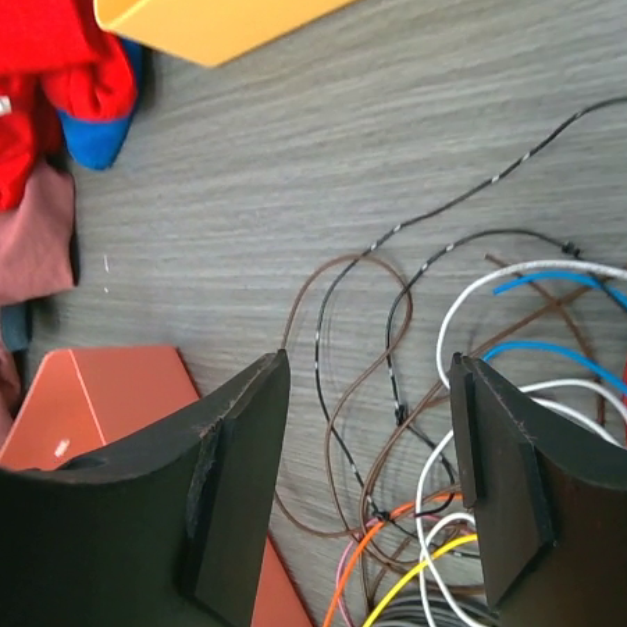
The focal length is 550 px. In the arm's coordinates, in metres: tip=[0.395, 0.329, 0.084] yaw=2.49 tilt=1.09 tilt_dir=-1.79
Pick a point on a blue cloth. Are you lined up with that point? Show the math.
Blue cloth: pixel (95, 143)
Spot straight below the gripper: (477, 365)
Offset right in the image ≈ -0.253 m
Offset up in the image ≈ 0.131 m
Image right, in the arm's axes = (cos(yaw), sin(yaw)) = (cos(2.49), sin(2.49)) = (-0.795, 0.606)
Image up, in the arm's axes = (-sin(yaw), cos(yaw)) = (-0.606, -0.795)
Move = offset right * image right + offset up * image up = -0.253 * (-0.795, 0.606) + 0.131 * (-0.606, -0.795) = (0.122, -0.257) m
Goal = tip + move = (0.395, 0.329) + (0.122, -0.257) = (0.517, 0.072) m
Distance to move = sqrt(0.122^2 + (-0.257)^2) = 0.284 m
Lined up (within 0.02 m)? 0.284 >= 0.02, so no
